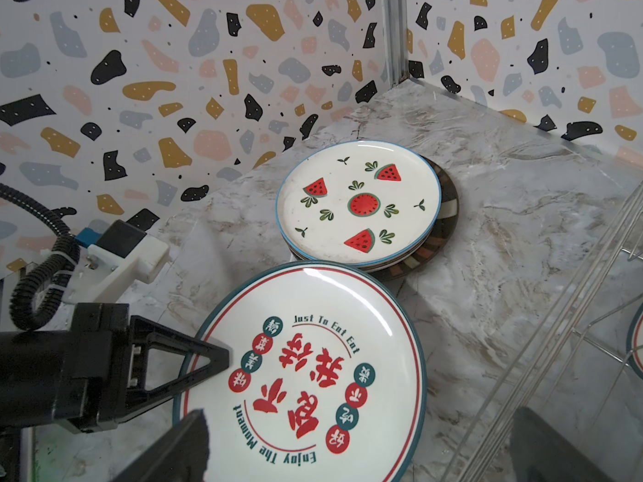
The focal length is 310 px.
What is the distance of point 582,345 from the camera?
25.2 cm

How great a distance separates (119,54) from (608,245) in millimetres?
646

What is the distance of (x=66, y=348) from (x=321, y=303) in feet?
0.59

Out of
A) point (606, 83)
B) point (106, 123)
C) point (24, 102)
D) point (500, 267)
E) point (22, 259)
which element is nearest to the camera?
point (500, 267)

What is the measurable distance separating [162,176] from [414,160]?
16.52 inches

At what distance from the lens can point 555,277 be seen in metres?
0.30

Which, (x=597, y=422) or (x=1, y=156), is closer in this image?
(x=597, y=422)

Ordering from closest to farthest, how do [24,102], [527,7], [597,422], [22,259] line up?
[597,422] < [527,7] < [24,102] < [22,259]

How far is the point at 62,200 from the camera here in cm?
51.3

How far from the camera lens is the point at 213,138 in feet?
1.88

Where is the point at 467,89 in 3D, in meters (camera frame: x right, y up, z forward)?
(0.277, 0.265, 0.554)

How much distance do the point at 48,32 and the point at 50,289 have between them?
359mm

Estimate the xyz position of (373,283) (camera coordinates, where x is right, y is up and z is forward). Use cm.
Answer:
(5.1, -3.8, 28.7)

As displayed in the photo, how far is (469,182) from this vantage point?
41.0 cm

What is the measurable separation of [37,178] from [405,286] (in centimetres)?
52.2

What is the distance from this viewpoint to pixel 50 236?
1.754 feet

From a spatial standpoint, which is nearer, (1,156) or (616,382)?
(616,382)

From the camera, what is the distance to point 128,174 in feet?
1.76

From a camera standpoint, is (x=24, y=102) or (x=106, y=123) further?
(x=106, y=123)

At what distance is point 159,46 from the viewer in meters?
0.47

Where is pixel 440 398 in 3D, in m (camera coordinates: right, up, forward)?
(0.108, -0.132, 0.260)

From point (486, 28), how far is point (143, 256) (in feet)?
1.83

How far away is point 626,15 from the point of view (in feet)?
1.05
